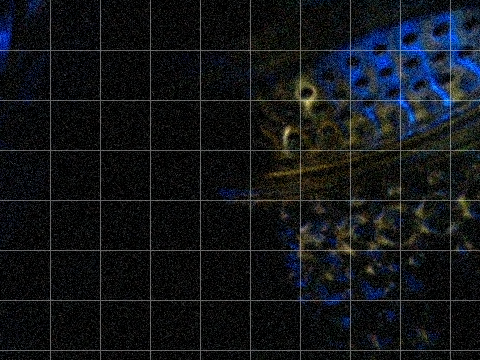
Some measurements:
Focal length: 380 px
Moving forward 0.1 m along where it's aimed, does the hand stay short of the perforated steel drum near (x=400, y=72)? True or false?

true

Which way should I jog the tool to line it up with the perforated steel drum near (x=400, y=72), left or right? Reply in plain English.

Hmm, right.

